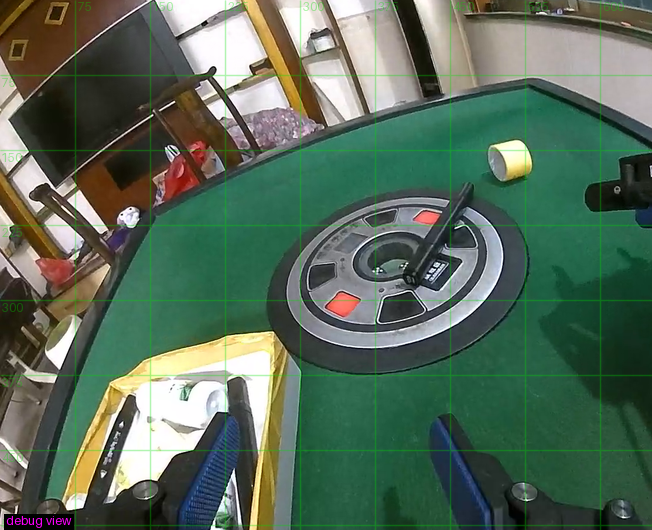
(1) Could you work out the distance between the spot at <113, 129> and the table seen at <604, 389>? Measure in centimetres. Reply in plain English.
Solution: About 244.0 cm apart.
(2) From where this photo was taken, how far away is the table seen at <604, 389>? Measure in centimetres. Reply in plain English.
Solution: It's 15.2 cm away.
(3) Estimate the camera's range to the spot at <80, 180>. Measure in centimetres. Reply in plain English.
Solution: It's about 204.6 cm away.
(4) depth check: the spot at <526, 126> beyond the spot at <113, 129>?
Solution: No
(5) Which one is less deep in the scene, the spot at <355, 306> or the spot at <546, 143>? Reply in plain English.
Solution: The spot at <355, 306>, by the look of it.
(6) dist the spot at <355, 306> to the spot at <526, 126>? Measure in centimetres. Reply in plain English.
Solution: Around 38.8 cm, point to point.
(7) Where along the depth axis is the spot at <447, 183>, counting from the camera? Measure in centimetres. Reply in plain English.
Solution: Around 37.4 cm.
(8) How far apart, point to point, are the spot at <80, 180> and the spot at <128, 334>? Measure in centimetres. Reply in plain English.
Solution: It's about 233.8 cm.
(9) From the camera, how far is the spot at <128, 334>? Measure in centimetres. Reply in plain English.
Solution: Roughly 37.7 cm from the viewpoint.
